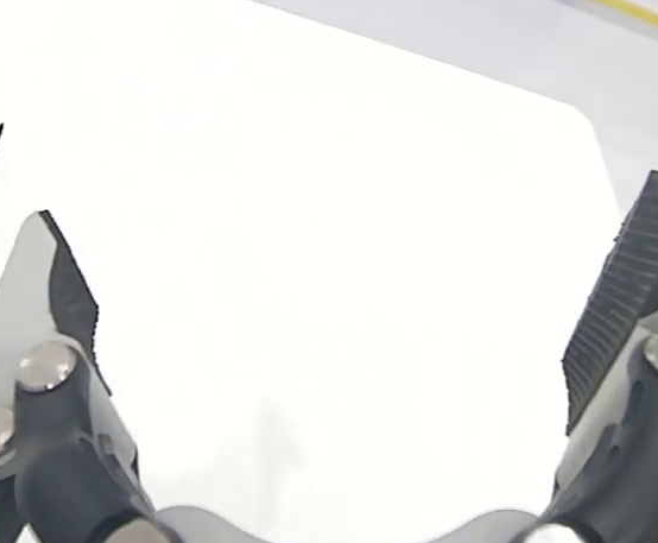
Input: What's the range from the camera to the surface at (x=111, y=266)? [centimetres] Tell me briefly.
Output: In this image, the depth of the surface at (x=111, y=266) is roughly 36.1 centimetres.
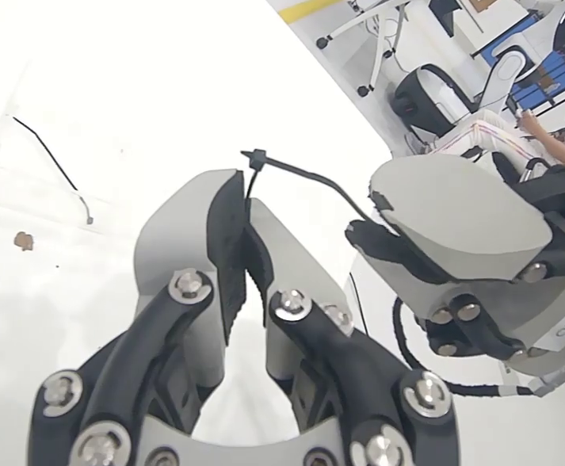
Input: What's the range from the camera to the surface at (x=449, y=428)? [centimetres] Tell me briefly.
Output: In this image, the depth of the surface at (x=449, y=428) is roughly 7.4 centimetres.
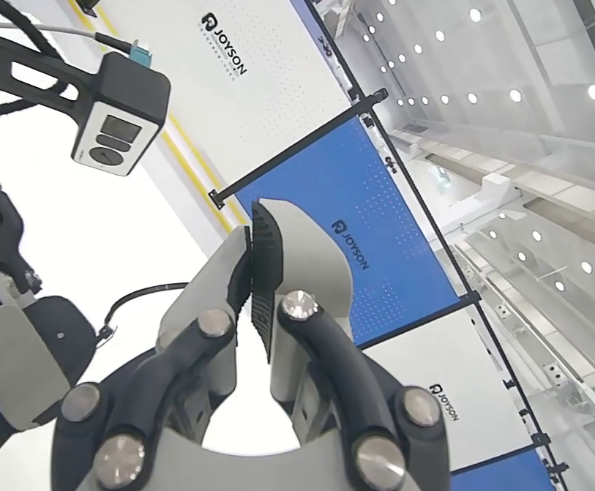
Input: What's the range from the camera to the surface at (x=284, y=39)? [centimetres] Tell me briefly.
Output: In this image, the depth of the surface at (x=284, y=39) is roughly 147.5 centimetres.
